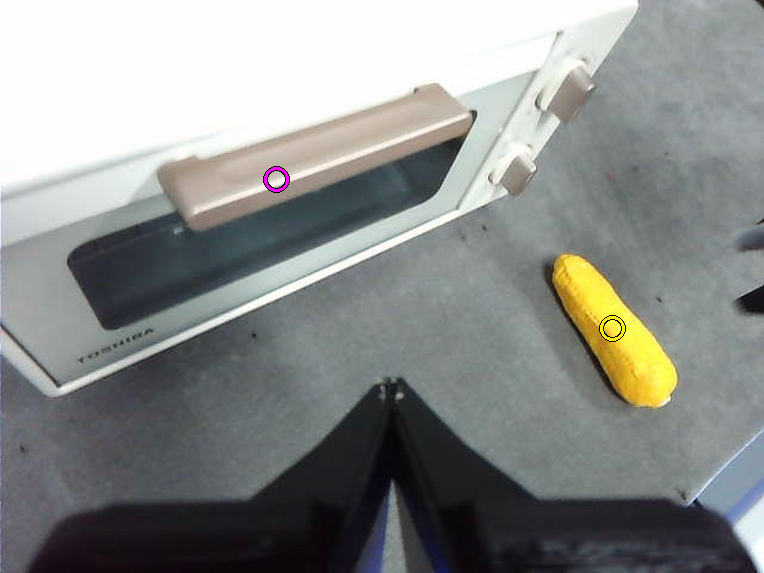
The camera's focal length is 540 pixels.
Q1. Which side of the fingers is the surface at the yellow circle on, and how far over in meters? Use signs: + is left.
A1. -0.164

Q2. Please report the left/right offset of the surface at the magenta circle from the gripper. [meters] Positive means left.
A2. +0.045

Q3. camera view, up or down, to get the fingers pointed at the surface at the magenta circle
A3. up

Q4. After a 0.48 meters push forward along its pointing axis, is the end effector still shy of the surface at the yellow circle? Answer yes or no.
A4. No

